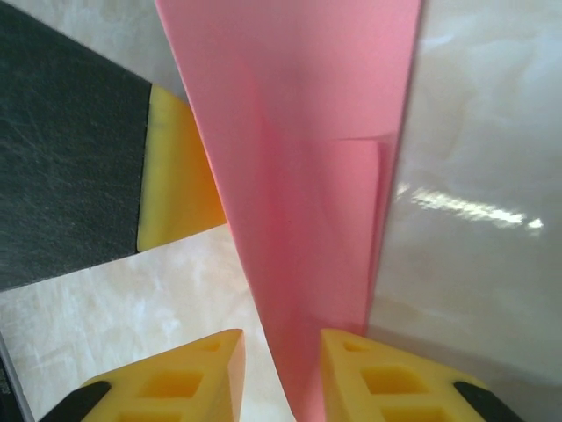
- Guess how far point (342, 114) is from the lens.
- The depth is 9.5 cm.
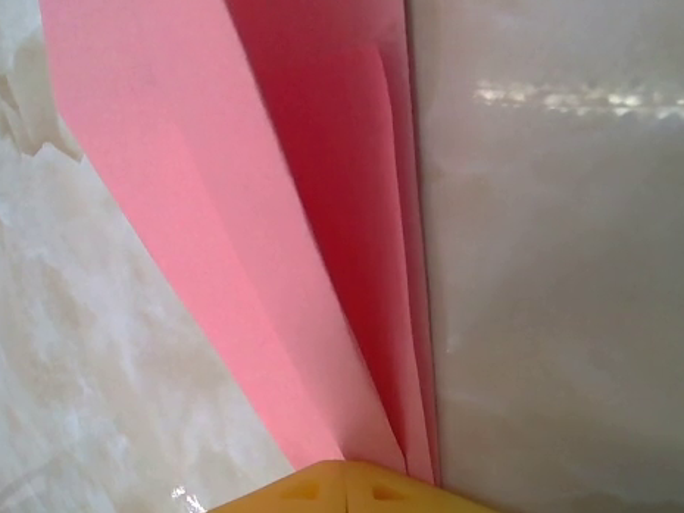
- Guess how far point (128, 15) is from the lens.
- The depth is 9.5 cm.
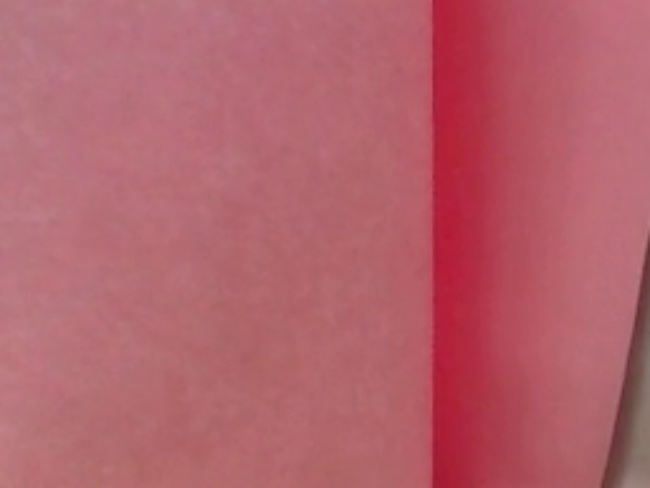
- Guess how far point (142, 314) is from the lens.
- The depth is 9.1 cm.
